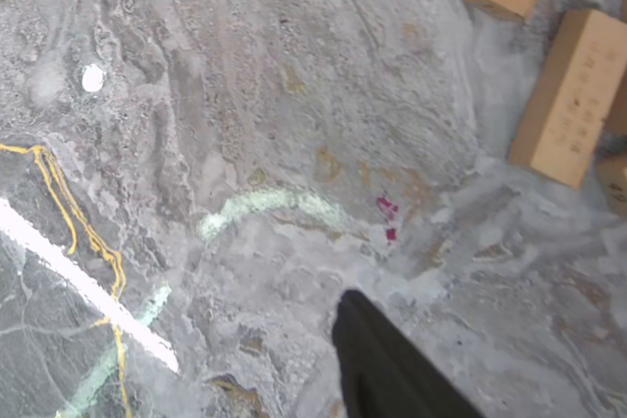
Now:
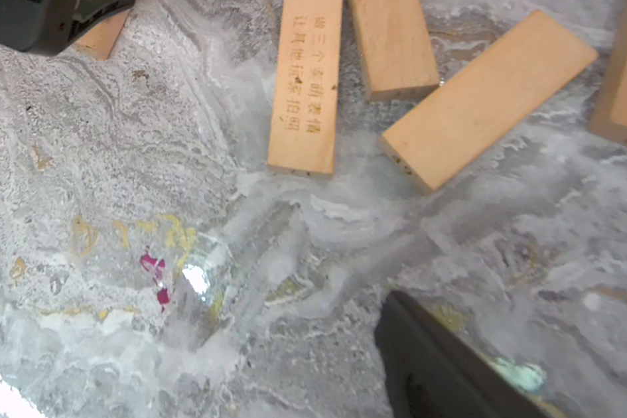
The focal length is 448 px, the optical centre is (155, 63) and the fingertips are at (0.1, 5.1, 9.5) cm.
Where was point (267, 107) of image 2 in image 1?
[522, 107]
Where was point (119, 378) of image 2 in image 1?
[341, 285]
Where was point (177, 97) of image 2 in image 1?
[441, 66]
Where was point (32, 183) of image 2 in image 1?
[279, 102]
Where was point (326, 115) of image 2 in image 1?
[588, 141]
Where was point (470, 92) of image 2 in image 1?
out of view
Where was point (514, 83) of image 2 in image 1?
out of view
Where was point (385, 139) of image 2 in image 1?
[623, 172]
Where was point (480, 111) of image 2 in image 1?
out of view
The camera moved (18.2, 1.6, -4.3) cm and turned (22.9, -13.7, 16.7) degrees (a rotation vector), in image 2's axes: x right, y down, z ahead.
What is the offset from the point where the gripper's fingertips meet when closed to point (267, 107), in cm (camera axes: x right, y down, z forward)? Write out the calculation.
Same point in image 1: (522, 107)
Lens distortion: small
With the camera's turn undone = (522, 107) rotated by (-22.9, 13.7, -16.7) degrees = (826, 168)
Disparity in x = 826 − 267 = 559 px
Pixels from centre = 826 − 155 = 671 px
Depth = (focal length × move right − pixels from centre × move ahead) ÷ disparity = (448 × 18.2 − 671 × (-4.3)) ÷ 559 = (8153.6 − (-2885.3)) ÷ 559 = 11038.9 ÷ 559 = 19.7 cm
Right of the camera = (x − centre x) × depth ÷ focal length = (267 − 155) × 19.7 ÷ 448 = 4.9 cm
Down from the camera = (y − centre y) × depth ÷ focal length = (107 − 63) × 19.7 ÷ 448 = 1.9 cm
From the fingertips = (right, down, depth) − fingertips = (4.9, 1.9, 19.7) − (0.1, 5.1, 9.5) = (4.8, -3.2, 10.2) cm
Between the fingers? no
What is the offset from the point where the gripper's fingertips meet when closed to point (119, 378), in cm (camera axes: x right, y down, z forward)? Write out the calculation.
Same point in image 1: (341, 285)
Lens distortion: small
With the camera's turn undone = (341, 285) rotated by (-22.9, 13.7, -16.7) degrees = (723, 532)
Disparity in x = 723 − 119 = 604 px
Pixels from centre = 723 − 155 = 568 px
Depth = (focal length × move right − pixels from centre × move ahead) ÷ disparity = (448 × 18.2 − 568 × (-4.3)) ÷ 604 = (8153.6 − (-2442.4)) ÷ 604 = 10596 ÷ 604 = 17.5 cm
Right of the camera ≈ -1.4 cm
Down from the camera ≈ 11.5 cm
From the fingertips = (right, down, depth) − fingertips = (-1.4, 11.5, 17.5) − (0.1, 5.1, 9.5) = (-1.5, 6.4, 8.0) cm
Between the fingers? no
